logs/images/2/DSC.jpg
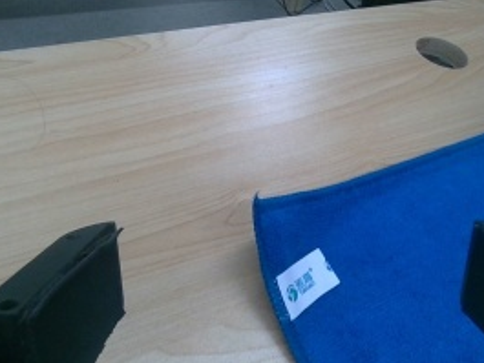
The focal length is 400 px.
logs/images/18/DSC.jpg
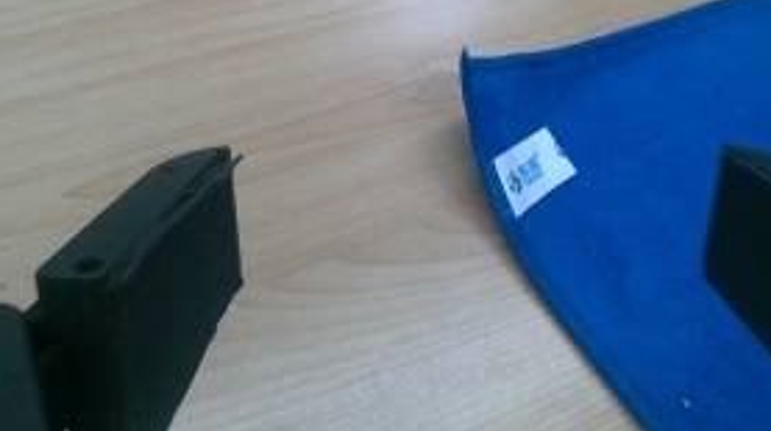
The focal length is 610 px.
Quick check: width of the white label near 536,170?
21mm, roughly.
